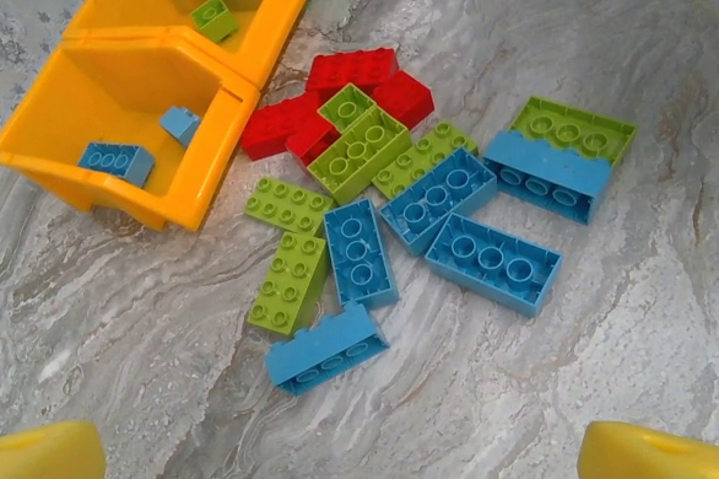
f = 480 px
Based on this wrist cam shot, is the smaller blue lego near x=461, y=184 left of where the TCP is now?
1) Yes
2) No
2
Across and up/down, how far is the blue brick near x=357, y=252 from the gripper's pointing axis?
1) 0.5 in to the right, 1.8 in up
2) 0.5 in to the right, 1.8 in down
2
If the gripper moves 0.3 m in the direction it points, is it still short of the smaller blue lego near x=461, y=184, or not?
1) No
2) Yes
1
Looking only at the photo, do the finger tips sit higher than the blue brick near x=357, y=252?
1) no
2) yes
1
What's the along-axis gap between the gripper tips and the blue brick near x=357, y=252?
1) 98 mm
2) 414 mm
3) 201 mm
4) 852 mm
3
